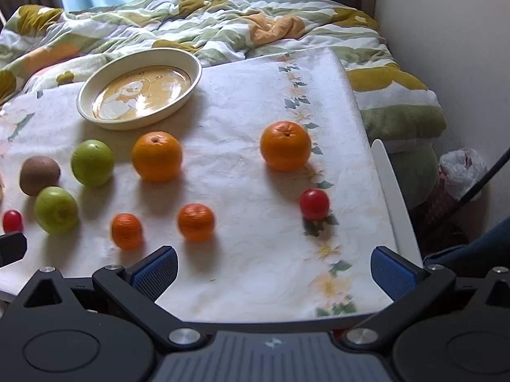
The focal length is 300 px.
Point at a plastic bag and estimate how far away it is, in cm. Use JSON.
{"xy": [462, 167], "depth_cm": 68.9}
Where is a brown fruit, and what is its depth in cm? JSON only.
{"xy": [39, 172], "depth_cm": 28.2}
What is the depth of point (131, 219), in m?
0.26
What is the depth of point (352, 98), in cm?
40.8
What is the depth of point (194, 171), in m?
0.33
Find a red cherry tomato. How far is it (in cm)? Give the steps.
Location: (313, 201)
Edge pixels: (314, 188), (314, 220)
Size in the image = 220 - 188 = 32 px
Actual size: about 3.1 cm
Depth = focal length * actual size / size in the image = 300 * 3.1 / 32 = 29.1 cm
